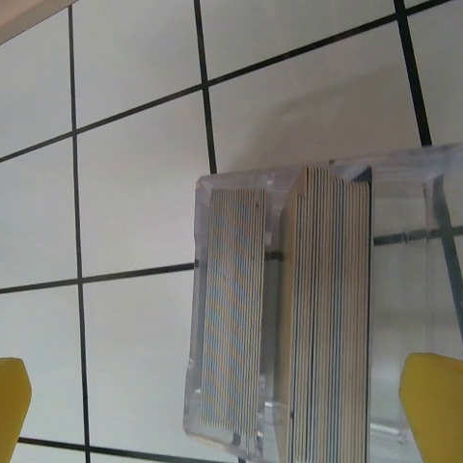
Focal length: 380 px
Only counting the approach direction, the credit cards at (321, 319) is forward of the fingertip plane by 1.1in.
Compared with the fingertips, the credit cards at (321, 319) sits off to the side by 1.4in to the right.
